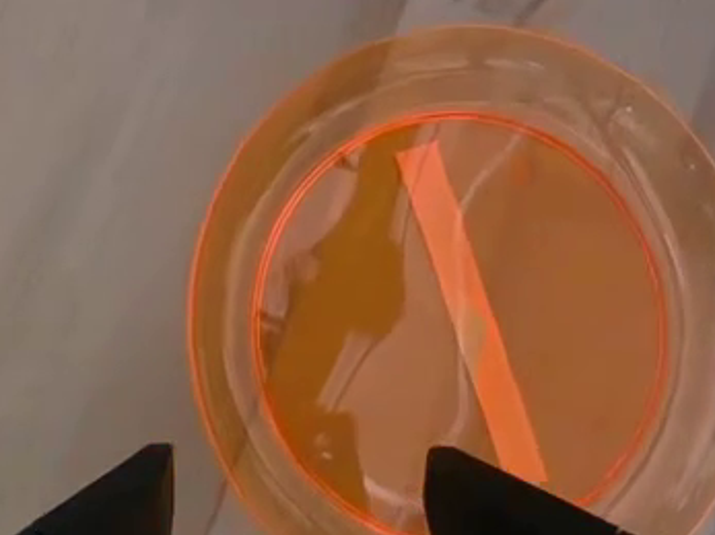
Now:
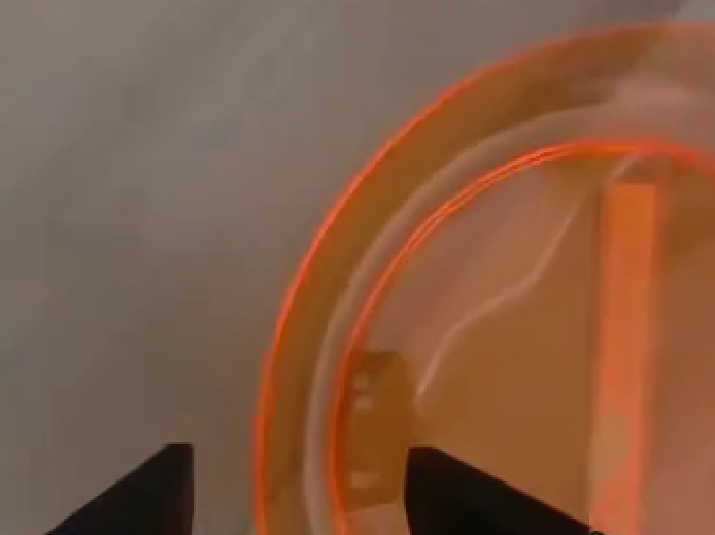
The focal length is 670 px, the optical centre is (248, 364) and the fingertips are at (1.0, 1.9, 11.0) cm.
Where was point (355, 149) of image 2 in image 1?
[205, 192]
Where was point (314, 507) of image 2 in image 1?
[269, 456]
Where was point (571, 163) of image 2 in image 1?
[364, 149]
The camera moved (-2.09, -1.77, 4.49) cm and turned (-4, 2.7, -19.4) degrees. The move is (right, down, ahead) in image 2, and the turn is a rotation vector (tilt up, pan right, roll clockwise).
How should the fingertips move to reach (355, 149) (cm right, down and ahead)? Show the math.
Match in image 1: (205, 192)
Lens distortion: small
Corrected for the turn = (205, 192) rotated by (4, -2.7, 19.4) degrees = (242, 132)
Shift in x = 242 - 355 = -113 px
Pixels from centre = 242 - 248 = -6 px
Depth = (focal length * move right - pixels from centre * move ahead) / shift = (670 * (-2.09) - (-6) * 4.49) / (-113) = (-1400.3 - (-26.94)) / (-113) = -1373.36 / (-113) = 12.2 cm
Right of the camera = (x - centre x) * depth / focal length = (355 - 248) * 12.2 / 670 = 1.9 cm
Down from the camera = (y - centre y) * depth / focal length = (149 - 364) * 12.2 / 670 = -3.9 cm
Offset = (right, down, depth) - fingertips = (1.9, -3.9, 12.2) - (1.0, 1.9, 11.0) = (0.9, -5.8, 1.2) cm
Between the fingers? no
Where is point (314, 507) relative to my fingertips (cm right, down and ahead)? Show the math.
Match in image 1: (269, 456)
Lens distortion: small
Corrected for the turn = (269, 456) rotated by (4, -2.7, 19.4) degrees = (214, 406)
Shift in y = 406 - 507 = -101 px
Pixels from centre = 406 - 364 = 42 px
Depth = (focal length * move down - pixels from centre * move ahead) / shift = (670 * (-1.77) - 42 * 4.49) / (-101) = (-1185.9 - 188.58) / (-101) = -1374.48 / (-101) = 13.6 cm
Right of the camera = (x - centre x) * depth / focal length = (314 - 248) * 13.6 / 670 = 1.3 cm
Down from the camera = (y - centre y) * depth / focal length = (507 - 364) * 13.6 / 670 = 2.9 cm
Offset = (right, down, depth) - fingertips = (1.3, 2.9, 13.6) - (1.0, 1.9, 11.0) = (0.3, 1.0, 2.6) cm
Between the fingers? no
